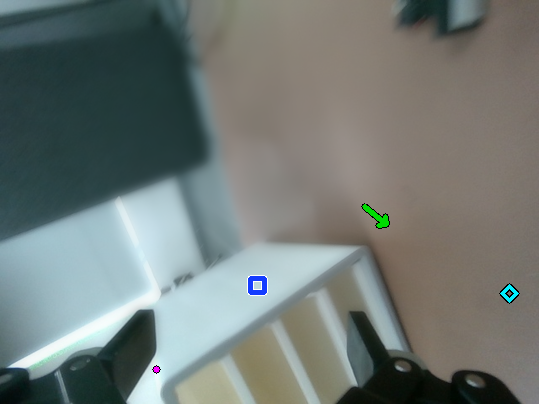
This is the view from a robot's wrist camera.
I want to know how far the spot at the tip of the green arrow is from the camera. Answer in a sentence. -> It's about 394 mm away.
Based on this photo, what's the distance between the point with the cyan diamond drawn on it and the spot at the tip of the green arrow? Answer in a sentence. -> That's roughly 139 mm.
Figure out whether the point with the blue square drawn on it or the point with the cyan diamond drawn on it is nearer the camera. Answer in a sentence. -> I'd say the point with the cyan diamond drawn on it.
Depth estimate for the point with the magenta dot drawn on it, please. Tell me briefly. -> Roughly 345 mm from the viewpoint.
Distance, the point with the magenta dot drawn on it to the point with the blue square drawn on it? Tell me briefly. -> Close to 164 mm.
